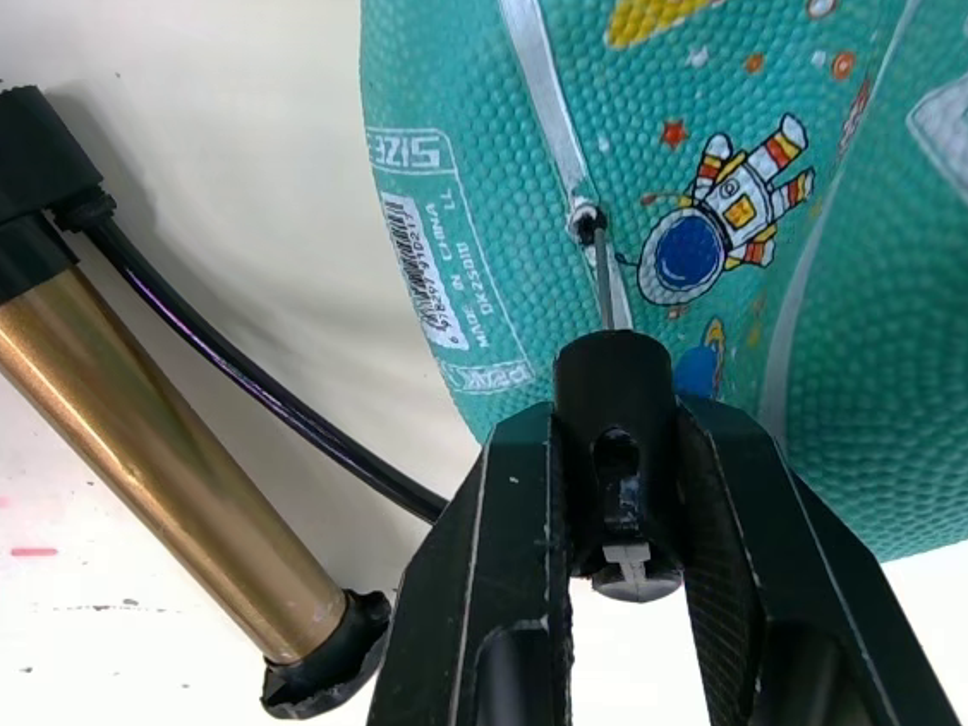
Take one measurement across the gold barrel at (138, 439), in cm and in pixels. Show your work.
True span: about 12.5 cm
Endpoints: (20, 295), (311, 651)
Apparent span = sqrt((311 - 20)^2 + (651 - 295)^2) = 460 px
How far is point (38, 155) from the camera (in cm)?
15.4
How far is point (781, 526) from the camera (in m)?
0.068
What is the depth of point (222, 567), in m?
0.190
